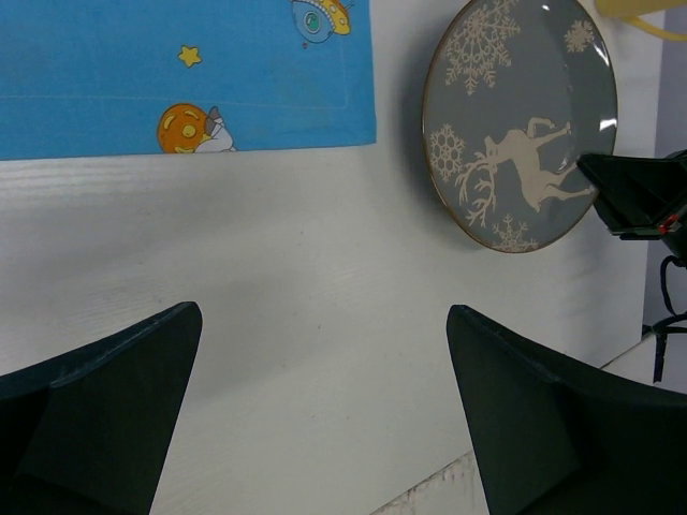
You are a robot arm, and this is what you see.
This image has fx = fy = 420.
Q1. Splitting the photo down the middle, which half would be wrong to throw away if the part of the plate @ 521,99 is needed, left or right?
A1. right

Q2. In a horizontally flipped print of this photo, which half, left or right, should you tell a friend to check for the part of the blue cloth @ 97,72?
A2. right

